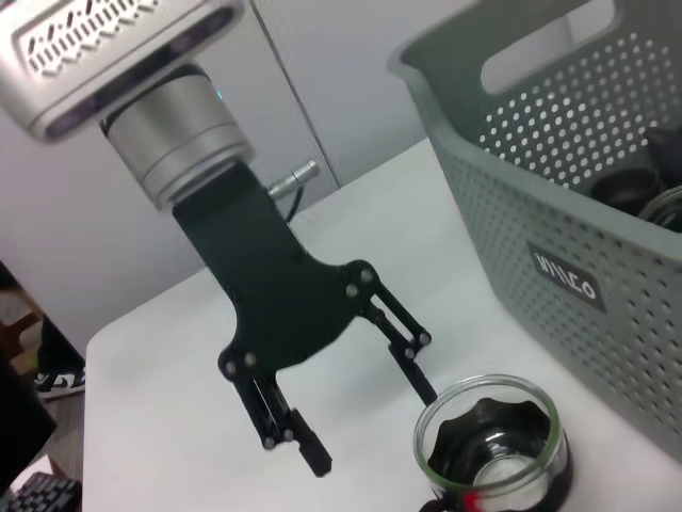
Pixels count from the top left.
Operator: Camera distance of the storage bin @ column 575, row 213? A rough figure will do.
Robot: The depth is 26 centimetres.
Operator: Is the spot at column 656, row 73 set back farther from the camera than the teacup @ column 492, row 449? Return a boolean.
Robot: true
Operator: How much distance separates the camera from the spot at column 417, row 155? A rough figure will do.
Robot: Maybe 75 centimetres.
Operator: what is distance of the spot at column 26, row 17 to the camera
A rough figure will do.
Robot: It's about 22 centimetres away.
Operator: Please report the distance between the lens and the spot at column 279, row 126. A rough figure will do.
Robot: About 75 centimetres.
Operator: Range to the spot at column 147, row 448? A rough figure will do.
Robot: It's 52 centimetres away.
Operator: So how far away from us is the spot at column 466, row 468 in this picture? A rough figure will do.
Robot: About 36 centimetres.
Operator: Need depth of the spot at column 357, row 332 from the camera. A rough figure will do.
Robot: Looks like 52 centimetres.
